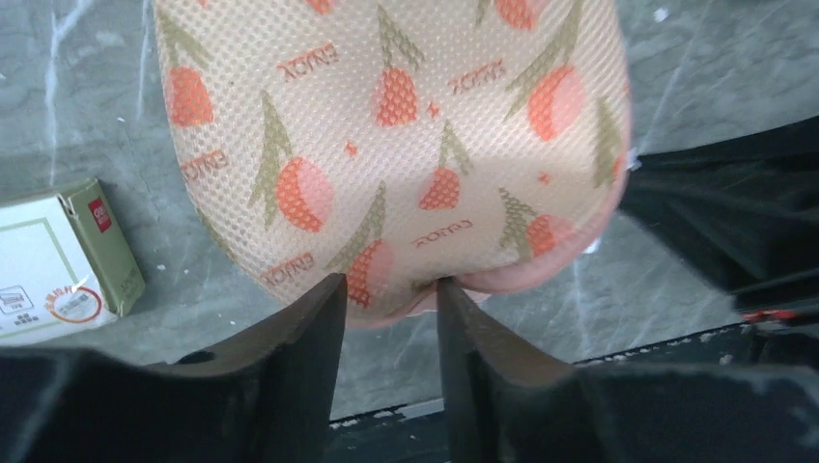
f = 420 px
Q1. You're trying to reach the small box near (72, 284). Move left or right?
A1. It's left for the small box near (72, 284).

